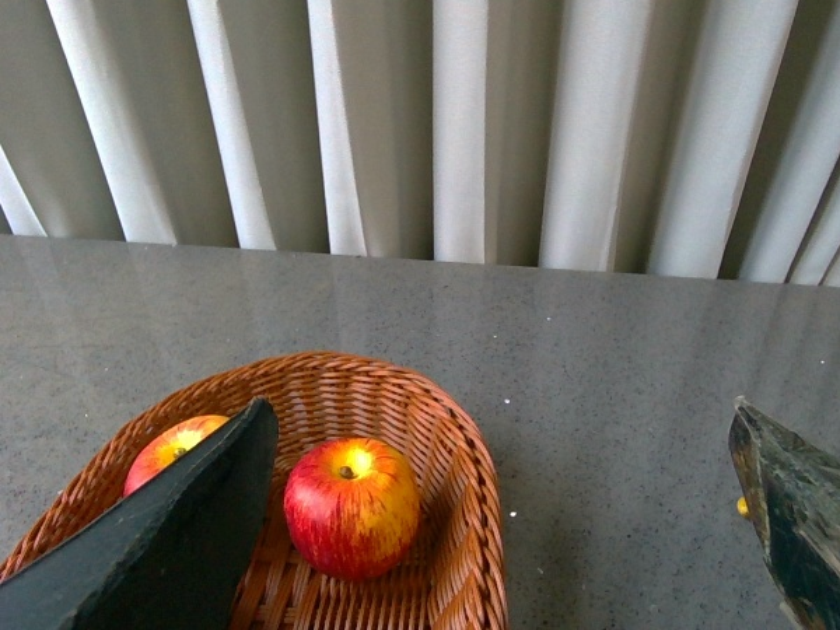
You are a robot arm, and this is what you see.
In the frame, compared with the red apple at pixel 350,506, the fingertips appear higher.
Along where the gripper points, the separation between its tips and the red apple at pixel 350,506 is 11.5 centimeters.
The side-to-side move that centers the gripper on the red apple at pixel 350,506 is 5.8 centimeters to the left.
